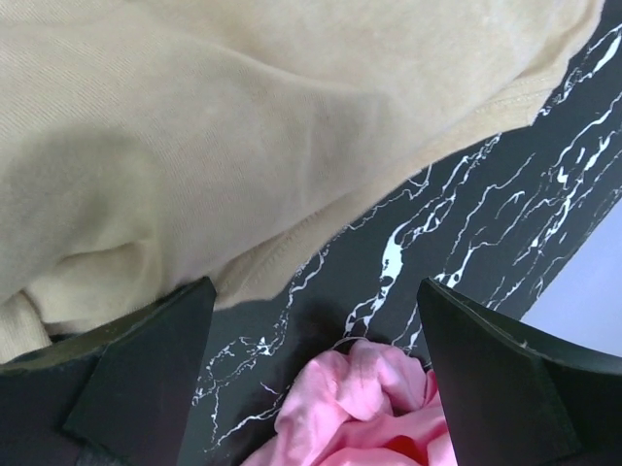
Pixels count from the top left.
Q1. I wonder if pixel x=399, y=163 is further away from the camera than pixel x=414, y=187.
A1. no

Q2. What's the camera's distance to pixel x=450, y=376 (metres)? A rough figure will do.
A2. 0.11 m

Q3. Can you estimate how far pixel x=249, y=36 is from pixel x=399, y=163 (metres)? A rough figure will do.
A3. 0.08 m

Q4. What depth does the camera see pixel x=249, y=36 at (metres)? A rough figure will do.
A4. 0.12 m

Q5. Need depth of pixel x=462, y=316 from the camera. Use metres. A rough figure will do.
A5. 0.10 m

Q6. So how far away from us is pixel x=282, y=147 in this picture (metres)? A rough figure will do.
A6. 0.12 m

